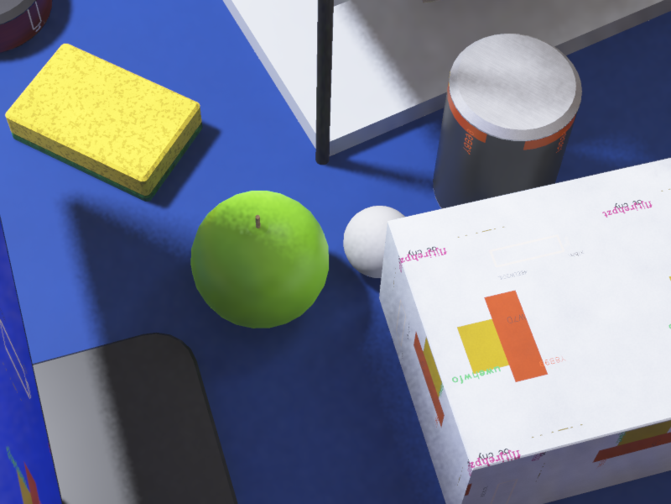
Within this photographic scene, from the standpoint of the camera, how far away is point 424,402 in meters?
0.685

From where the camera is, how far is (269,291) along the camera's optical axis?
68.8cm

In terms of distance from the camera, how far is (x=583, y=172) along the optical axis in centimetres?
80.1

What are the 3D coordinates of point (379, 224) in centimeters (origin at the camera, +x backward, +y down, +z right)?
(-72.8, -1.6, 2.5)

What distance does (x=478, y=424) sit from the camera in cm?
61.7

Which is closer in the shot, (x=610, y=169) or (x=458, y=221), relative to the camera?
(x=458, y=221)

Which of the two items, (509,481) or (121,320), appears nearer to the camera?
(509,481)

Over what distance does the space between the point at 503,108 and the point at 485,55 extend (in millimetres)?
37

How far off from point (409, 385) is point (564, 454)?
0.119 meters

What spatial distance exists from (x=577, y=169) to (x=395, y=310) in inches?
6.85

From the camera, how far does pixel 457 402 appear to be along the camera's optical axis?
24.52 inches

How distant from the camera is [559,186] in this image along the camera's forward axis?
68.8 centimetres

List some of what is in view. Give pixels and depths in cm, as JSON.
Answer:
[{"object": "can", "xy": [505, 119], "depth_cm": 68.4}]

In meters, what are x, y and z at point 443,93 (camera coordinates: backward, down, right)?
(-0.809, -0.102, 0.069)

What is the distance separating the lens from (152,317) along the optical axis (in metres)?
0.743

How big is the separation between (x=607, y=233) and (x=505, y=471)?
0.469ft

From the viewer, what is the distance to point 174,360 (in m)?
0.718

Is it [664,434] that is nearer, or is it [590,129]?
[664,434]
